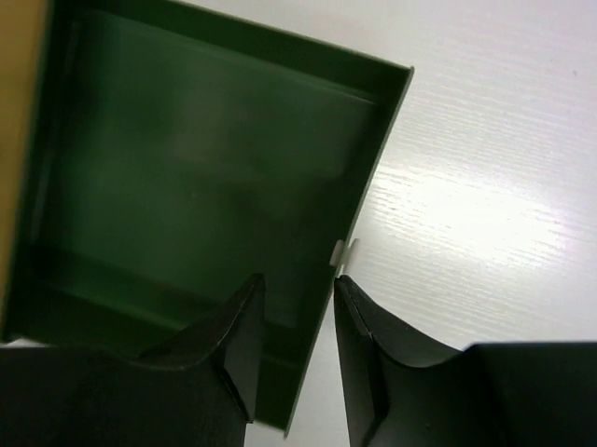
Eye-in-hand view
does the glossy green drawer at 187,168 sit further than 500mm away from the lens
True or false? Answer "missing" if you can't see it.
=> false
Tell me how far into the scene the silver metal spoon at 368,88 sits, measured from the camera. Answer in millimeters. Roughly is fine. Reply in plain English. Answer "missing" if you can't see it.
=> missing
